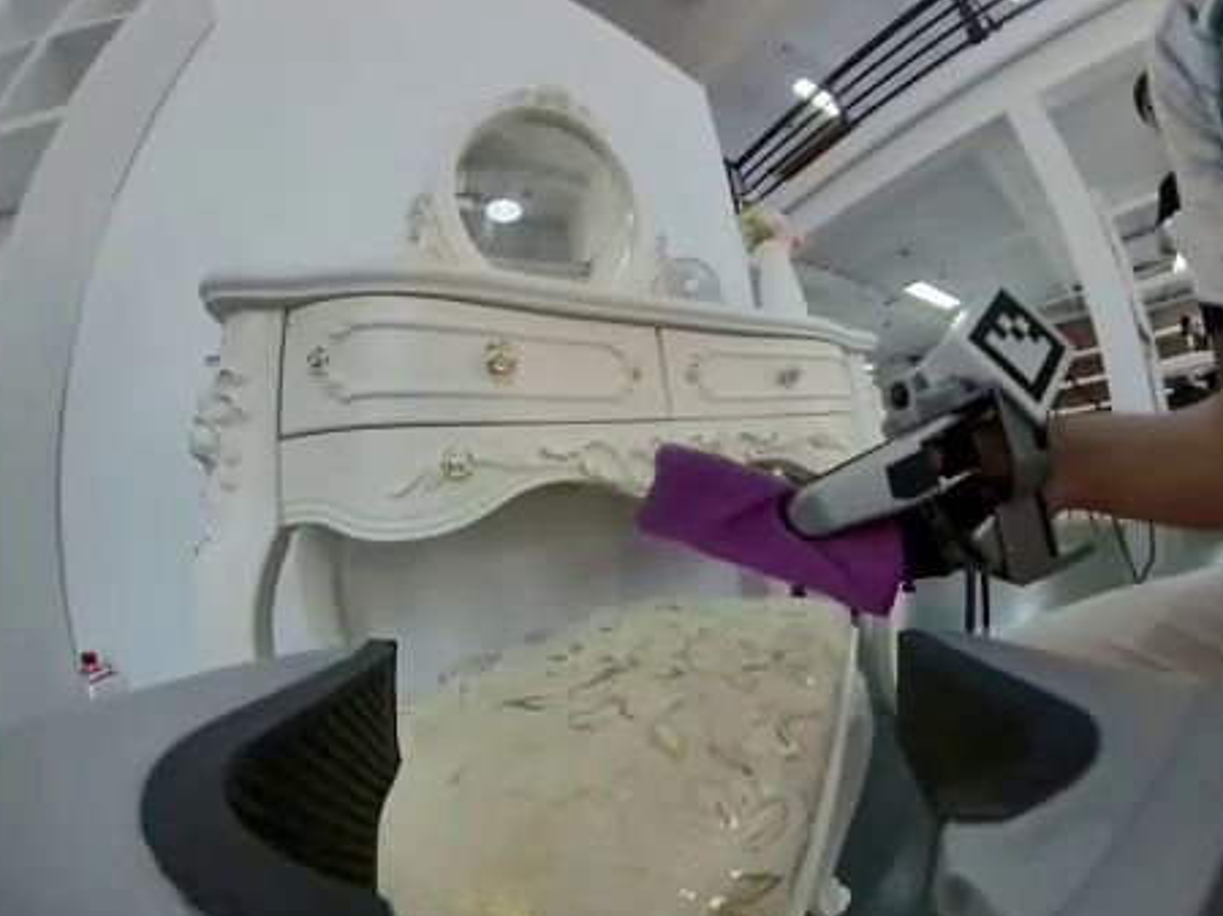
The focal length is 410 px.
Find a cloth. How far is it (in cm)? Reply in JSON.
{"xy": [713, 504], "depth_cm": 19.9}
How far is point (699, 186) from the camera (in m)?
1.16
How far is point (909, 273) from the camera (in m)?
4.07
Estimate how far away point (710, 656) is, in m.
0.23
